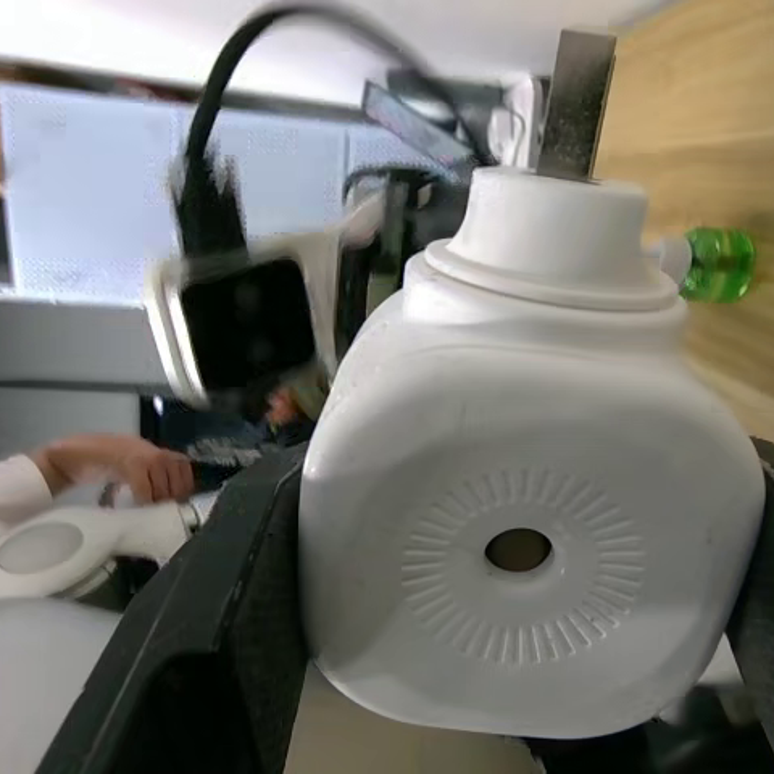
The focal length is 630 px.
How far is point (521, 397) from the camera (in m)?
0.07
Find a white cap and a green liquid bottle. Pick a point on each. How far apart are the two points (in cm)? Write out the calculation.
White cap: pixel (547, 241), depth ≈ 7.1 cm
Green liquid bottle: pixel (719, 274), depth ≈ 36.4 cm
Gap across the image ≈ 15.2 cm
Depth gap = 36.4 − 7.1 = 29.3 cm
Straight-line distance = √(gap across the image² + depth gap²) = √(15.2² + 29.3²) = 33.0 cm
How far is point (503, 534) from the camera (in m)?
0.08
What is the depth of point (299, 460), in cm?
8.6
